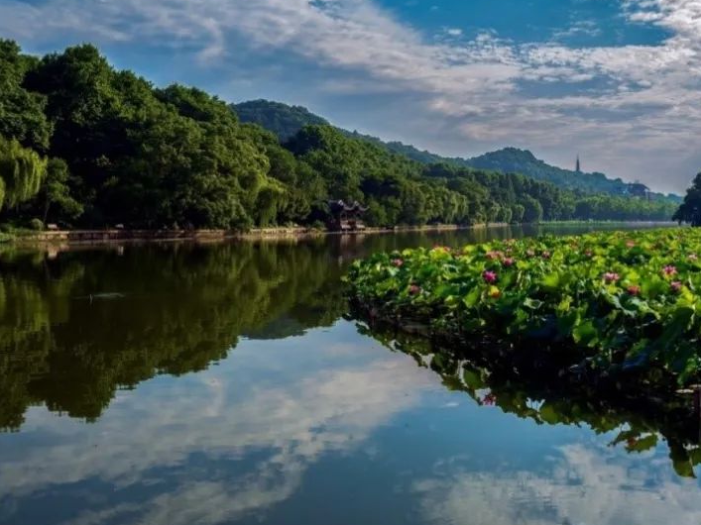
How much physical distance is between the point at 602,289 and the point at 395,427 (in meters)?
2.55

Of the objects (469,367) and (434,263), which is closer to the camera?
(469,367)

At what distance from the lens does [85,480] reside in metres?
5.21

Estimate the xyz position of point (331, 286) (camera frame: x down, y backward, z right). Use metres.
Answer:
(0.64, -19.33, -0.47)

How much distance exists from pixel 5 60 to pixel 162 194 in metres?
10.9

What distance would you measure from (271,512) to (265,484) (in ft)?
1.62

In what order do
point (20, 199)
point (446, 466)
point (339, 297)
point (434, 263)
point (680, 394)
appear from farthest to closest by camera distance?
point (20, 199)
point (339, 297)
point (434, 263)
point (680, 394)
point (446, 466)

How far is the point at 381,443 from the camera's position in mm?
6013

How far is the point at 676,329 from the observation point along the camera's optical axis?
5.98m

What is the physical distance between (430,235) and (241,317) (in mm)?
60660

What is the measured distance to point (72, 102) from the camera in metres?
48.8

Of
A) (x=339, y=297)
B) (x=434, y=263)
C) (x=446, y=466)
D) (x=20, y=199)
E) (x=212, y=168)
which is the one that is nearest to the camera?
(x=446, y=466)

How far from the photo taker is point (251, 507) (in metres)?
4.65

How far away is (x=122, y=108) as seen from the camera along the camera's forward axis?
2029 inches

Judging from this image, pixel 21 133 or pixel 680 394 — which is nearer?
pixel 680 394

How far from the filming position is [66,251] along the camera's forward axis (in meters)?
32.8

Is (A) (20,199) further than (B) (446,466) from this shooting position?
Yes

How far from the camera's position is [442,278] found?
11.3 meters

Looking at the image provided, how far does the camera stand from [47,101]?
46833 mm

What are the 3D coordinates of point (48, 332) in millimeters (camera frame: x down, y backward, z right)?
(1027, -11314, -4431)

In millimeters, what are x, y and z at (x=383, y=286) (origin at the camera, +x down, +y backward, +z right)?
(445, -13394, 610)

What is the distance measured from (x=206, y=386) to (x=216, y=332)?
3772 millimetres

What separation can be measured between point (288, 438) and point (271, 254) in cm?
2779
